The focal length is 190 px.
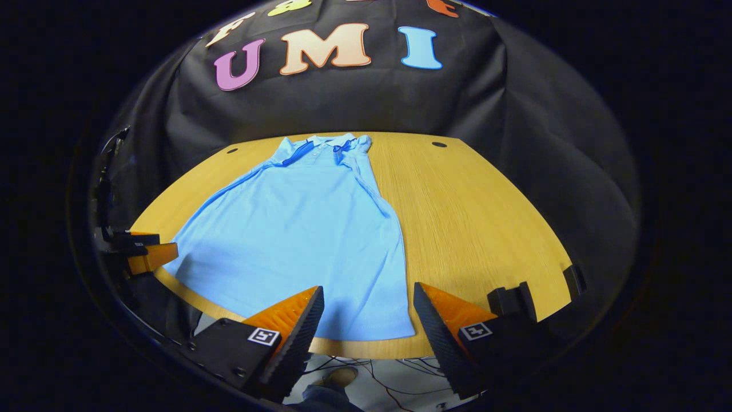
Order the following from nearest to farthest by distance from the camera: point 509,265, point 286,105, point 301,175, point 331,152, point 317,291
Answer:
1. point 317,291
2. point 509,265
3. point 301,175
4. point 331,152
5. point 286,105

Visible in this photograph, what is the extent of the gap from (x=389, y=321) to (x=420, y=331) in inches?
1.36

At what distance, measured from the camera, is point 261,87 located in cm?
48.7

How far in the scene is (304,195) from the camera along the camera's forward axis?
12.58 inches

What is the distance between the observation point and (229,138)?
2.011 ft

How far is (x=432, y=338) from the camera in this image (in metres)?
0.083

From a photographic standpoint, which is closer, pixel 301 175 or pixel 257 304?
pixel 257 304

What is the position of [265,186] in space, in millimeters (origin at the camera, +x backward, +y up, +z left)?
(-346, 59, 216)

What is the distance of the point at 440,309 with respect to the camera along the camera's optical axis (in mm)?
95

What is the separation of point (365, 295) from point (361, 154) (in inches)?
15.25

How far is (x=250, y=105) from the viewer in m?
0.529

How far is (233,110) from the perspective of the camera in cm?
50.5

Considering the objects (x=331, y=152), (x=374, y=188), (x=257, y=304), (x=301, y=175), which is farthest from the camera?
(x=331, y=152)

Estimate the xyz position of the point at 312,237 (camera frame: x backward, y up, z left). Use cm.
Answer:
(-24.0, -4.3, 7.4)

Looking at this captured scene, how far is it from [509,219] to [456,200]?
4.65 inches

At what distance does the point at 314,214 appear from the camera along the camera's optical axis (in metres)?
0.278

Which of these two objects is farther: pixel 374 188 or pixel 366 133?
pixel 366 133

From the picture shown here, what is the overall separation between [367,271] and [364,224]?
3.42 inches

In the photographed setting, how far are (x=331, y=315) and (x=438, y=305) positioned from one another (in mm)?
109

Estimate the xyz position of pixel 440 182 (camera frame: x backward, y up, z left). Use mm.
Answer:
(-360, 68, -158)

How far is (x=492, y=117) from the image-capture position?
607 millimetres

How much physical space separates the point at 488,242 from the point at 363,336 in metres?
0.221

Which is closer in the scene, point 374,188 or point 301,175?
point 374,188
